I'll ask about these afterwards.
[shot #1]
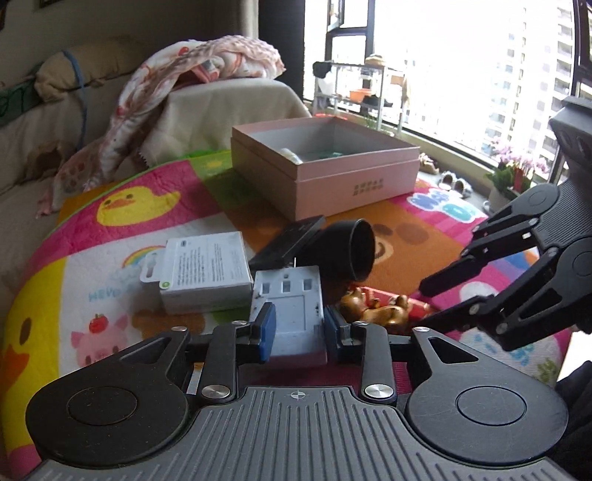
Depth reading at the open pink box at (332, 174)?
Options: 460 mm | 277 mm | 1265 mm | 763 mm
277 mm
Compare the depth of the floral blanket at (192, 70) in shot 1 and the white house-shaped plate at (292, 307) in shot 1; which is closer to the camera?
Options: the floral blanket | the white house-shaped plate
the white house-shaped plate
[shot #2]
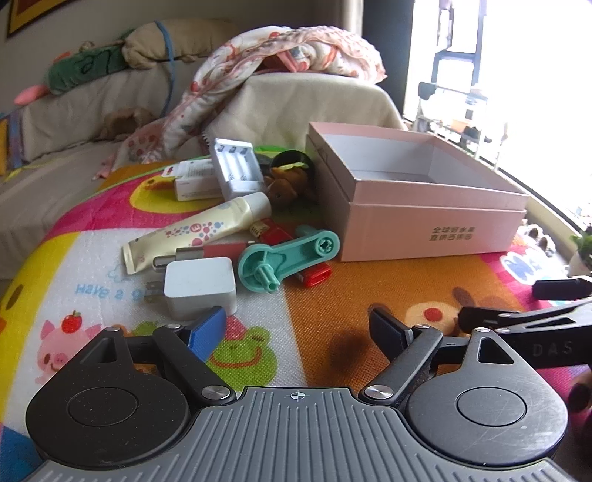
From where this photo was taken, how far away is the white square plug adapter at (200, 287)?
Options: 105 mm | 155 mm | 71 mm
155 mm
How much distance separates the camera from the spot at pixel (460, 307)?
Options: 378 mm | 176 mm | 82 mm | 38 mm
176 mm
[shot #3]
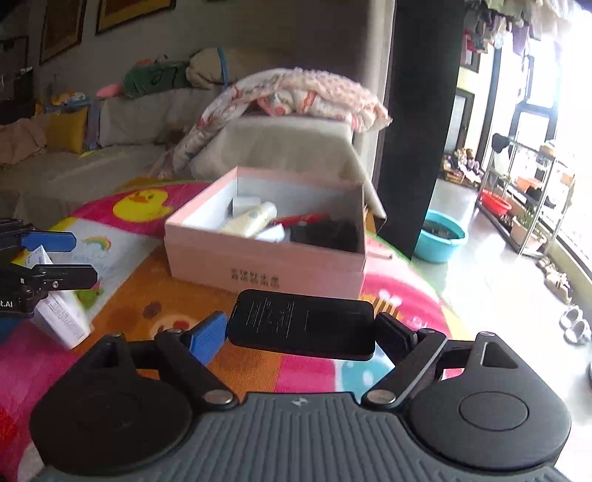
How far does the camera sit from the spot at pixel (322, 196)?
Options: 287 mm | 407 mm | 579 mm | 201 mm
407 mm
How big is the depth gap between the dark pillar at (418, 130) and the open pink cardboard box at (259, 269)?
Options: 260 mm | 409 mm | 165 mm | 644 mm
644 mm
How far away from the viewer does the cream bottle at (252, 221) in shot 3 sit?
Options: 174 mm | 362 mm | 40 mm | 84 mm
362 mm
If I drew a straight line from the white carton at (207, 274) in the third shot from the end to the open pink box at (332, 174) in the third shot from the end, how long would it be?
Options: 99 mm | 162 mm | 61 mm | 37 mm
162 mm
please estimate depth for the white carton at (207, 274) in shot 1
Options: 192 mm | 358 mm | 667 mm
192 mm
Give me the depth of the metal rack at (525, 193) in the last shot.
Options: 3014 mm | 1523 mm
1523 mm
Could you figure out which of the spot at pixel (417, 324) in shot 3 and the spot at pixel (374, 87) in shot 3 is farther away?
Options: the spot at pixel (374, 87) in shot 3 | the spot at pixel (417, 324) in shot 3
the spot at pixel (374, 87) in shot 3
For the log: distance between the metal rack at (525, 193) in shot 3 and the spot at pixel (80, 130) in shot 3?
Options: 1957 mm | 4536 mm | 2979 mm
2979 mm
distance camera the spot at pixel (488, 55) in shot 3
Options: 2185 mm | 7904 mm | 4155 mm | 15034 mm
2185 mm
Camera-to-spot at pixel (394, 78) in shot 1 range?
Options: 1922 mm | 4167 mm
1922 mm
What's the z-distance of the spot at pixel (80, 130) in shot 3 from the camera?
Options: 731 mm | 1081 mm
1081 mm
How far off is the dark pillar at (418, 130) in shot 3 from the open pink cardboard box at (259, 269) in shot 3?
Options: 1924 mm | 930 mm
930 mm
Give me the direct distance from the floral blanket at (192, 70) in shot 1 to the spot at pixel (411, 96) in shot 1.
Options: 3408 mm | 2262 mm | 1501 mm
2262 mm
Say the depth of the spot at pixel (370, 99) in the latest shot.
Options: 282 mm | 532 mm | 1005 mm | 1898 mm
532 mm
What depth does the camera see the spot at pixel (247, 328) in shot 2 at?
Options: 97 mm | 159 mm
159 mm
